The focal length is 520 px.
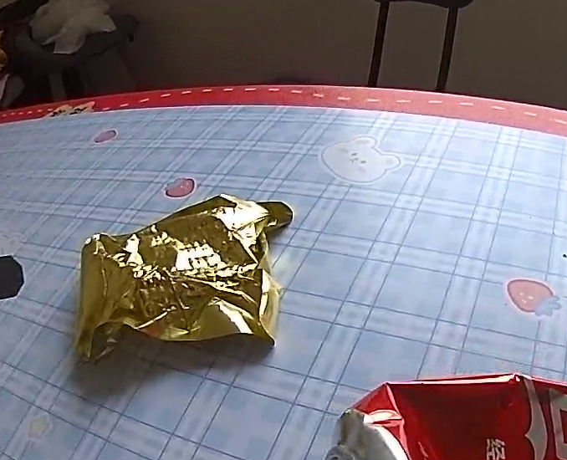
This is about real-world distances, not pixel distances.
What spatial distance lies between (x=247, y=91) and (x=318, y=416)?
15.31 inches

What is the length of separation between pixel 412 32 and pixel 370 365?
1.095 meters

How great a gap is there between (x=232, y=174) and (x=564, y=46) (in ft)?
3.399

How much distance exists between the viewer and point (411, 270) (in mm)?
278

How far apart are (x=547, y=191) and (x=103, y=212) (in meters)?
0.334

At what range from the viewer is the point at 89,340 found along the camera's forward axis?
272 millimetres

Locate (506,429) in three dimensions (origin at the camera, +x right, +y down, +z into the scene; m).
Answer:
(0.054, 0.048, 0.110)

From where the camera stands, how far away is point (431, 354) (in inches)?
9.14

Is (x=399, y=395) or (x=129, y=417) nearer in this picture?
(x=399, y=395)

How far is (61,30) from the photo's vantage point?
1.115 m

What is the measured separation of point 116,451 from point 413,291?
176 millimetres

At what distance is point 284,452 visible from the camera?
21.0cm

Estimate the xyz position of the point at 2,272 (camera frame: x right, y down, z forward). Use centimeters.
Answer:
(-12.8, 1.1, 20.8)

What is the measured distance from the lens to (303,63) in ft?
4.289

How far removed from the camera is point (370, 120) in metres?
0.426

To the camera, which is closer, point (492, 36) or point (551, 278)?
point (551, 278)

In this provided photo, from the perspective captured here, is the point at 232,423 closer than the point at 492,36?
Yes

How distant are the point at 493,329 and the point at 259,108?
0.328 m

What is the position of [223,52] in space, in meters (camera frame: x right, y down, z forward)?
(-0.177, -0.485, 1.340)

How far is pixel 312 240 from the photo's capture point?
31.6cm

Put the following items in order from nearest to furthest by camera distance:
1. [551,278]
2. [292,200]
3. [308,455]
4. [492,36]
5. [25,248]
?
1. [308,455]
2. [551,278]
3. [292,200]
4. [25,248]
5. [492,36]

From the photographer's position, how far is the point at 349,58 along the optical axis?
1.263 metres

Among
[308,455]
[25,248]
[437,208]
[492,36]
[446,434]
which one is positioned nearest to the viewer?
[446,434]
